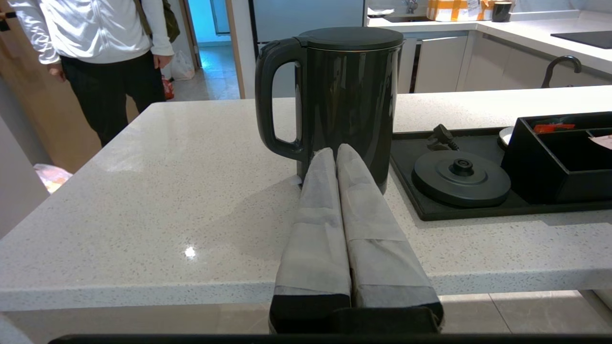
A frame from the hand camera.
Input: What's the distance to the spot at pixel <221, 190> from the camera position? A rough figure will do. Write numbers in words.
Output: Forty-nine centimetres
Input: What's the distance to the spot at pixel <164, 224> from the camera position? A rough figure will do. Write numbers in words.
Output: Forty-three centimetres
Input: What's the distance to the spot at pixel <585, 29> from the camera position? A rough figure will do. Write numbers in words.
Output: One hundred fifty centimetres
